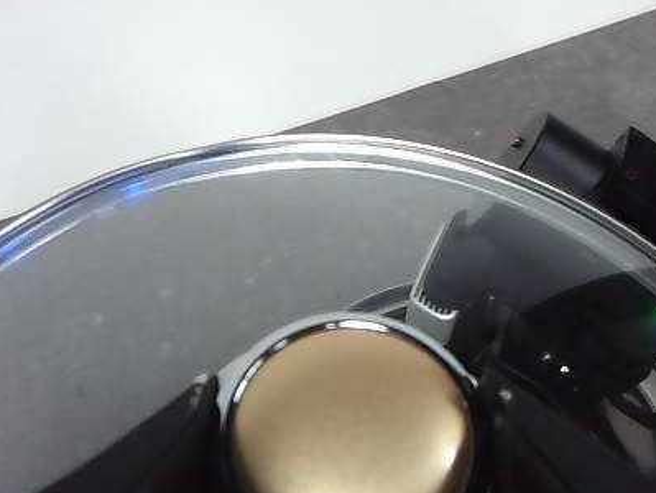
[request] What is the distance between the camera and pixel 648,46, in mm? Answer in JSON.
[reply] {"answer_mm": 947}
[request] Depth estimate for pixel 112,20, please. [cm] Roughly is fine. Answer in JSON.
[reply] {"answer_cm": 76}
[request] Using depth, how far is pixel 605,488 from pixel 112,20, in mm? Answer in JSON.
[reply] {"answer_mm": 764}
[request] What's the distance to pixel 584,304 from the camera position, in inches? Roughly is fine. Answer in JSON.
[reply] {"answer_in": 9}
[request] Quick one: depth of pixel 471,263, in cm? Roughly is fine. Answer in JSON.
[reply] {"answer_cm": 23}
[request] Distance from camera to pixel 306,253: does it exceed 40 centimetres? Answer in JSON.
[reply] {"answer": false}
